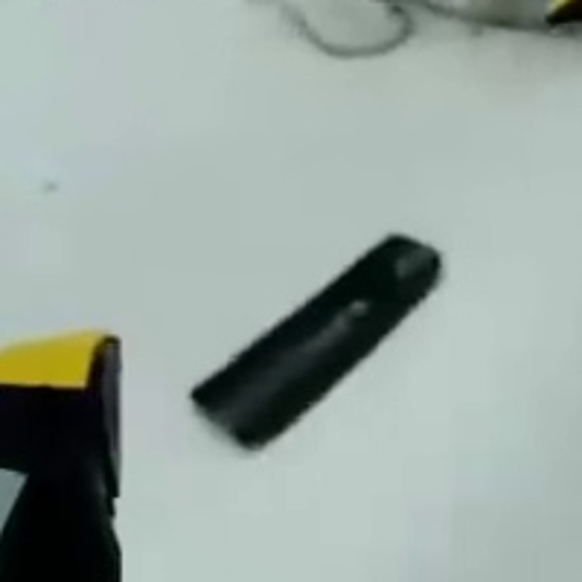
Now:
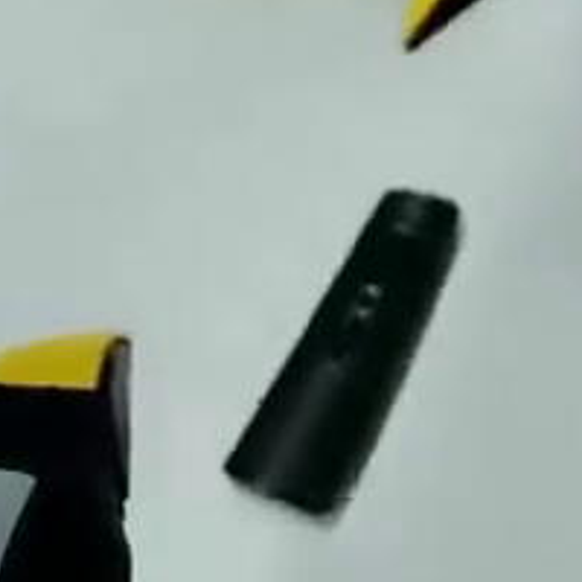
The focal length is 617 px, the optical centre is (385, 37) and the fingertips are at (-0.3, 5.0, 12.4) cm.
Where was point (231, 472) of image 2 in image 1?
[199, 397]
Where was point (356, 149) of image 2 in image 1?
[389, 203]
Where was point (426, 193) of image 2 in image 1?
[424, 243]
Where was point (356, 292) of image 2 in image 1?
[345, 304]
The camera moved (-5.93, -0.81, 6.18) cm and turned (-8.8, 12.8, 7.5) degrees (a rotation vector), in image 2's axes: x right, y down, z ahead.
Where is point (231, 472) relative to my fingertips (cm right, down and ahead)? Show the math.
Same point in image 1: (199, 397)
Lens distortion: too large to triangulate
Depth by eye ≈ 15.5 cm
Right of the camera ≈ -4.9 cm
Down from the camera ≈ 13.8 cm
Offset = (right, down, depth) - fingertips = (-4.9, 13.8, 15.5) - (-0.3, 5.0, 12.4) = (-4.6, 8.8, 3.1) cm
Is that point where the fingertips would close? no
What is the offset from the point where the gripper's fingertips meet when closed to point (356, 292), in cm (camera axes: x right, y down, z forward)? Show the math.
Same point in image 1: (345, 304)
Lens distortion: significant, but it mostly cancels in the depth
With the camera's turn undone = (345, 304) rotated by (8.8, -12.8, -7.5) degrees = (237, 216)
Parallax in x = 237 - 356 = -119 px
Pixels from centre = 237 - 385 = -148 px
Depth = (focal length * move right - pixels from centre * move ahead) / parallax = (617 * (-5.93) - (-148) * 6.18) / (-119) = (-3658.81 - (-914.64)) / (-119) = -2744.17 / (-119) = 23.1 cm
Right of the camera ≈ -1.2 cm
Down from the camera ≈ 10.1 cm
Offset = (right, down, depth) - fingertips = (-1.2, 10.1, 23.1) - (-0.3, 5.0, 12.4) = (-0.9, 5.1, 10.7) cm
Is that point where the fingertips would close? no
